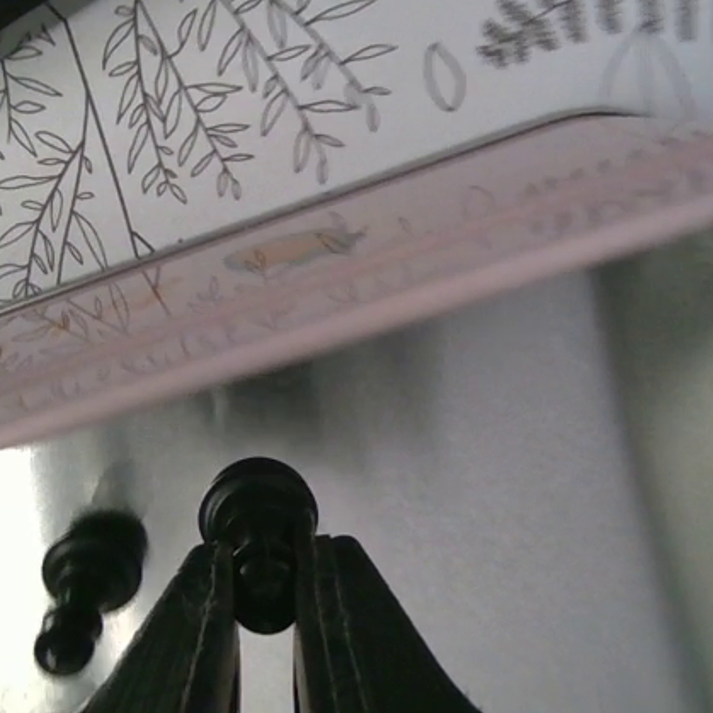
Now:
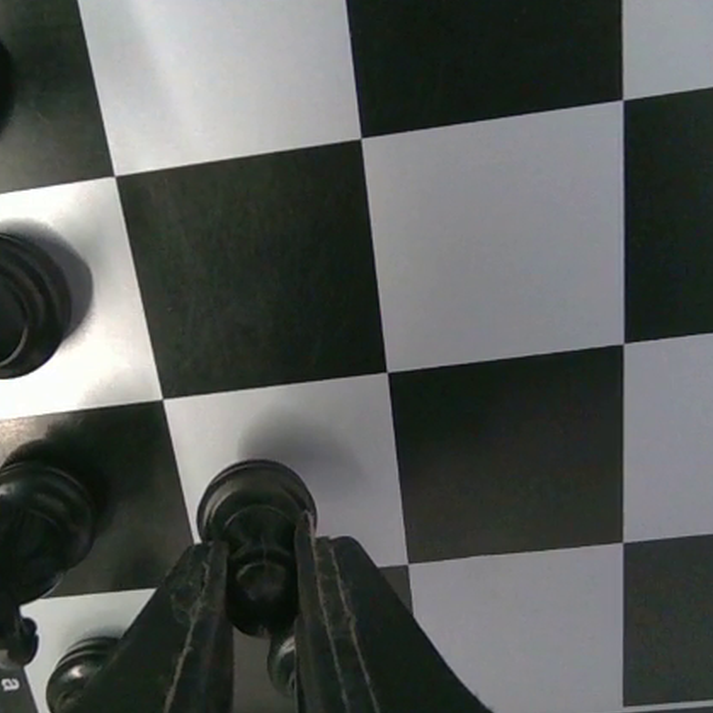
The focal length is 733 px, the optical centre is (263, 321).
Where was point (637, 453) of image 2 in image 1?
out of view
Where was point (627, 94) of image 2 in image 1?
out of view
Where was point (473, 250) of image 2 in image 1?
out of view
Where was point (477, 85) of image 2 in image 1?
out of view
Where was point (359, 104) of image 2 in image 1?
out of view
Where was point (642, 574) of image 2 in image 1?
out of view
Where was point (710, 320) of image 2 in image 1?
out of view
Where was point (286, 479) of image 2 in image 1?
on the gripper
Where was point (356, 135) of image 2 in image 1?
out of view
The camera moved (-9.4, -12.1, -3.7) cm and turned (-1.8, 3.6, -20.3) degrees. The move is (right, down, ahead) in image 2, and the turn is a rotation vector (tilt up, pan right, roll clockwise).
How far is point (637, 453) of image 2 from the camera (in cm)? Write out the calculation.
Match in image 1: out of view, so can't triangulate
Depth by eye ≈ 10.2 cm
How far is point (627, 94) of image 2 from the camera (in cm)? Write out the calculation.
Match in image 1: out of view, so can't triangulate
Depth by eye ≈ 8.7 cm
